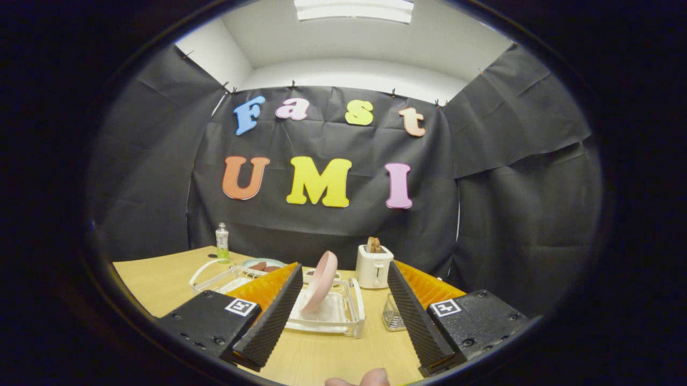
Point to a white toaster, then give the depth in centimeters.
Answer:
[373,265], 56.5 centimeters

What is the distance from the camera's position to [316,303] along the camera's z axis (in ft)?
0.886

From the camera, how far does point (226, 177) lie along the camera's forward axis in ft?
2.808

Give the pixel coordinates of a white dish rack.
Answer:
[349, 312]

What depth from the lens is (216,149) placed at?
33.66 inches

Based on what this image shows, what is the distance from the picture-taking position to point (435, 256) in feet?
2.932

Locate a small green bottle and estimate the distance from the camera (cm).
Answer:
(221,242), 57.3 cm

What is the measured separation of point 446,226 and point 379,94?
117.7cm

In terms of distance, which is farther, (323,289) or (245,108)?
(245,108)

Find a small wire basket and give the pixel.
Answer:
[393, 316]

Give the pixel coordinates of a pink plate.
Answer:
(320, 282)

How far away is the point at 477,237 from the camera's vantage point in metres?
0.719

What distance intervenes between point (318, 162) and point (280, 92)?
744 mm

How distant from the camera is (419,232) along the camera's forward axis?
36.49 inches

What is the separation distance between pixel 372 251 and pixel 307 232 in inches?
15.39

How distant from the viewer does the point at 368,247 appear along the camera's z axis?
67.1 cm

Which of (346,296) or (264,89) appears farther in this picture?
(264,89)

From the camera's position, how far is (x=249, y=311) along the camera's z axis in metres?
0.053

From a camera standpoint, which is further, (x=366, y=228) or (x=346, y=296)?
(x=366, y=228)

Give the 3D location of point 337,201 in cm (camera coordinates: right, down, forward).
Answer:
(-5.7, 2.5, 92.5)

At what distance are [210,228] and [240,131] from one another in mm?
746

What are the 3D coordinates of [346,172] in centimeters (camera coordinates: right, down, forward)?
(-1.1, -15.8, 95.2)
